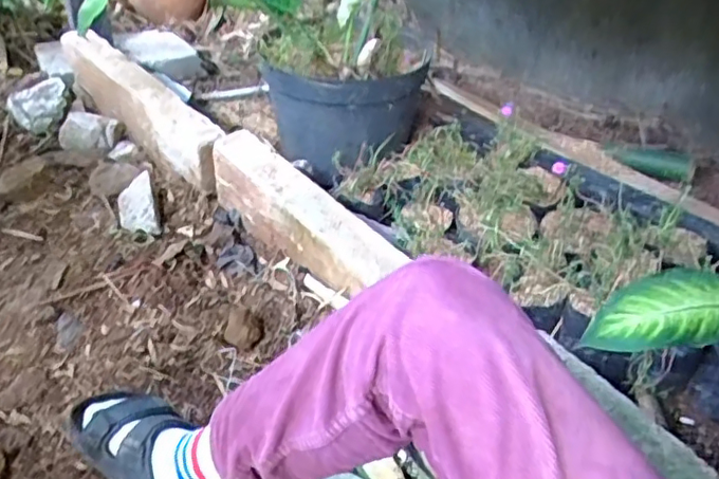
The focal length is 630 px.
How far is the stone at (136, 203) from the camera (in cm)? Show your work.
Endpoints: (143, 170), (155, 236)
Real span ≈ 12.9 cm
Span in pixels = √((155 - 143)² + (236 - 170)²) = 67 px
Depth = focal length · real span / span in pixels = 630 · 12.9 / 67 = 121.3 cm
